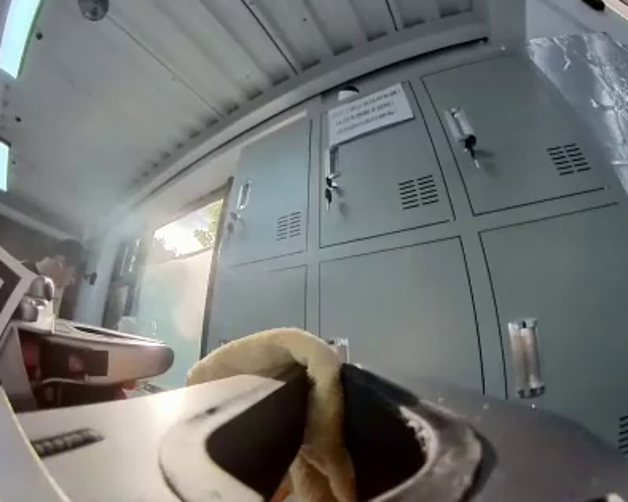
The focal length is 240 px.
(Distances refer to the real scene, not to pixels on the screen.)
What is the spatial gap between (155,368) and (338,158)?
52.4 centimetres

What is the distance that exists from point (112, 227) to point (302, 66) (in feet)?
10.864

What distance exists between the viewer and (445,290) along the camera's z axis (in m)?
0.337

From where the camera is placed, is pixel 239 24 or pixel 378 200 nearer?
pixel 378 200

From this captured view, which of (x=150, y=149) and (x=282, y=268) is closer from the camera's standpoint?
(x=282, y=268)

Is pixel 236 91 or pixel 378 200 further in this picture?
pixel 236 91

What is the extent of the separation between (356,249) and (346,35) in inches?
60.66

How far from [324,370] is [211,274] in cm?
177.5

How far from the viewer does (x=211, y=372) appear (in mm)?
110

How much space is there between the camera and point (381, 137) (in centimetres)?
49.9

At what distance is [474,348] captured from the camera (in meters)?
0.289

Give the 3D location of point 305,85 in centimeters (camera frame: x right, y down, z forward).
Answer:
(-6.7, -105.5, 134.7)

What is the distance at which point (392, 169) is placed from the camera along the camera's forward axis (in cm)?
45.7

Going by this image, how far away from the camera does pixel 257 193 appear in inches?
25.64

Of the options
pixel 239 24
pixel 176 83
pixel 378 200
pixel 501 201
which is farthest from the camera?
pixel 176 83

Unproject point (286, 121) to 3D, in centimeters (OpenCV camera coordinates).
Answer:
(-19.5, -86.2, 148.8)

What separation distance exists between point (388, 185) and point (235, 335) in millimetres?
461

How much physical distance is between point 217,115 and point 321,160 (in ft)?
5.440

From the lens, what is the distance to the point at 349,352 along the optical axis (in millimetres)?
381

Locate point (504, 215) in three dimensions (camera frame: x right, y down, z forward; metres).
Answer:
(0.305, -0.054, 0.319)

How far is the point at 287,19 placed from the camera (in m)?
1.096

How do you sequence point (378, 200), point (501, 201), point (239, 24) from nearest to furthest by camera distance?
point (501, 201) → point (378, 200) → point (239, 24)

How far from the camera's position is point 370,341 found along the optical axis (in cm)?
37.1
